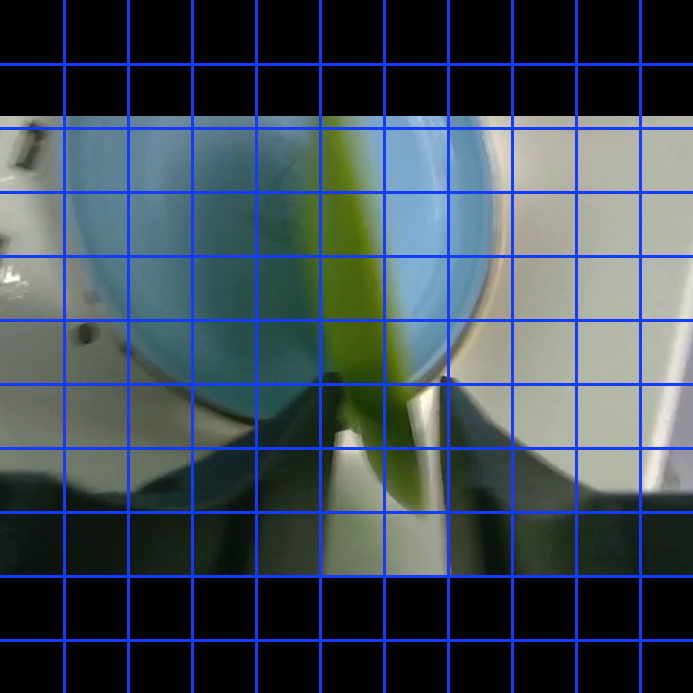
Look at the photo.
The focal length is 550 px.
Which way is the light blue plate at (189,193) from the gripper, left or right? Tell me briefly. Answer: Looks like left.
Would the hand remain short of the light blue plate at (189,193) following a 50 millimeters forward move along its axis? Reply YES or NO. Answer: YES
